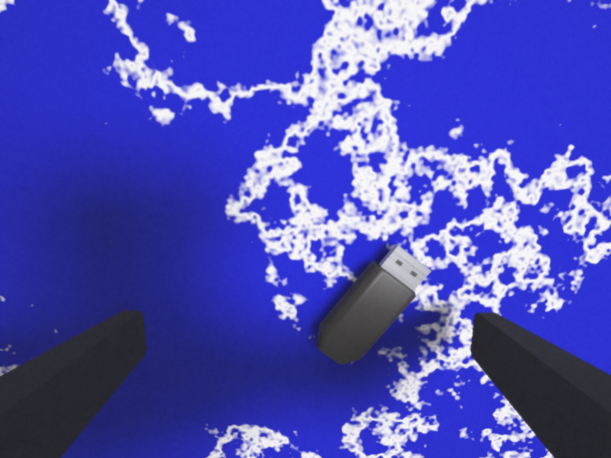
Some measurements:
the plug near (370, 306) range from camera: 0.098 metres
point (234, 264) z-depth: 0.104 metres
direct distance point (234, 264)–the plug near (370, 306): 0.048 metres
point (455, 281) depth (from camera): 0.105 metres
point (144, 314) / point (470, 283) distance: 0.116 metres
point (446, 178) observed depth: 0.098 metres
camera-to-point (228, 315) distance: 0.108 metres
